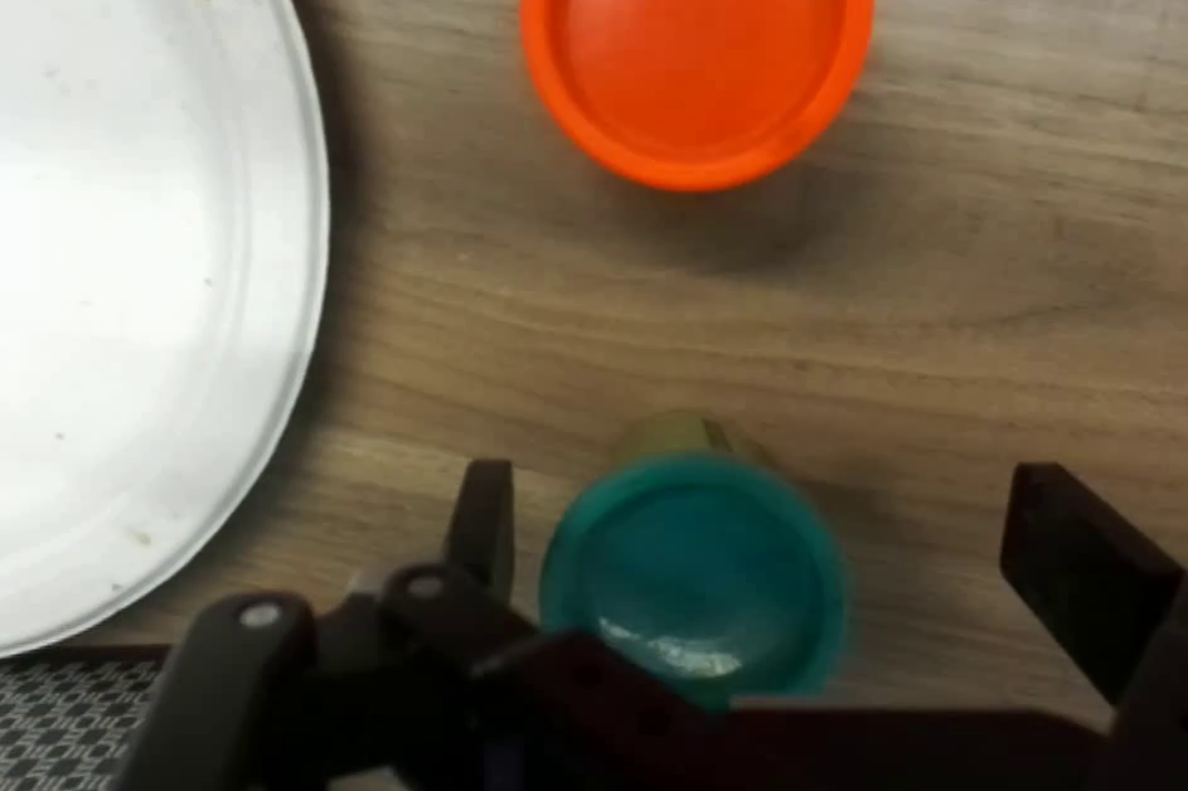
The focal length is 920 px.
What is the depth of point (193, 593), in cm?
22.3
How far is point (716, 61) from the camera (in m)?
0.14
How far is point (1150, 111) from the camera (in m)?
0.18
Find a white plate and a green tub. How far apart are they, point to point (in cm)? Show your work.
White plate: pixel (32, 323), depth ≈ 20.9 cm
Green tub: pixel (697, 577), depth ≈ 15.6 cm
Gap across the image ≈ 15.1 cm
Depth gap = 20.9 − 15.6 = 5.3 cm
Distance = √(gap across the image² + depth gap²) = √(15.1² + 5.3²) = 16.0 cm
